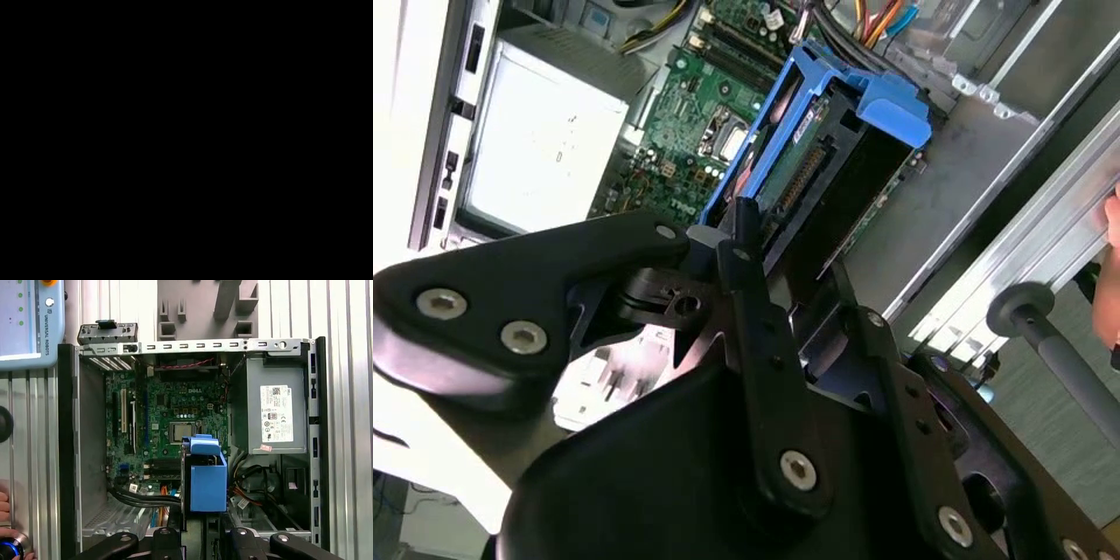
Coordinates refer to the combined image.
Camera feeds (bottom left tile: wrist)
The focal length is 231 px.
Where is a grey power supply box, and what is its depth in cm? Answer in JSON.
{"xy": [277, 409], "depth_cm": 31.5}
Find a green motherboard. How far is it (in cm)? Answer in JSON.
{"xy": [174, 420], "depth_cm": 45.8}
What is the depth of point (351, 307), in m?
0.469
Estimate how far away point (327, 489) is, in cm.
29.7
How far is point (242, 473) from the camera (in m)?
0.447
